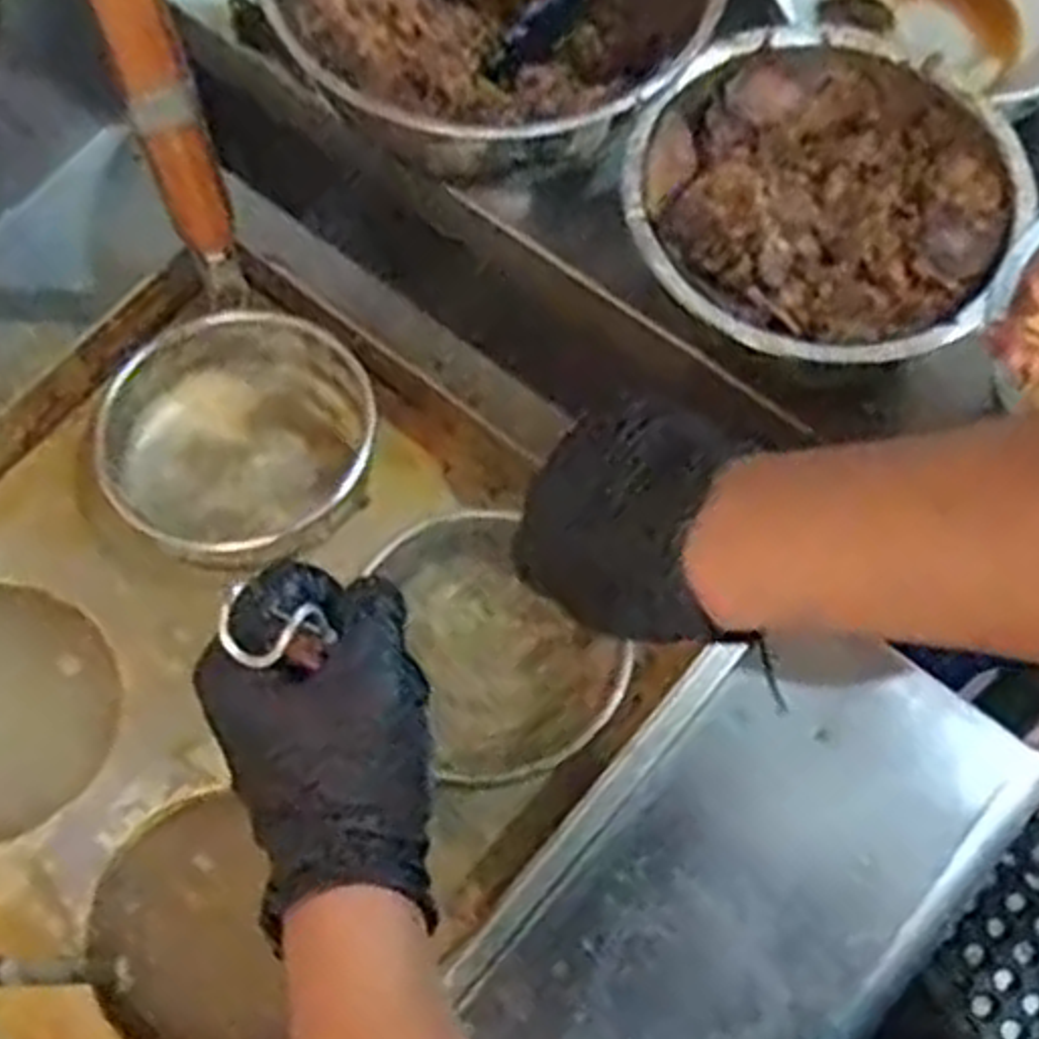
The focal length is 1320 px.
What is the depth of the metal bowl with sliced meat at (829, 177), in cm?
58.2
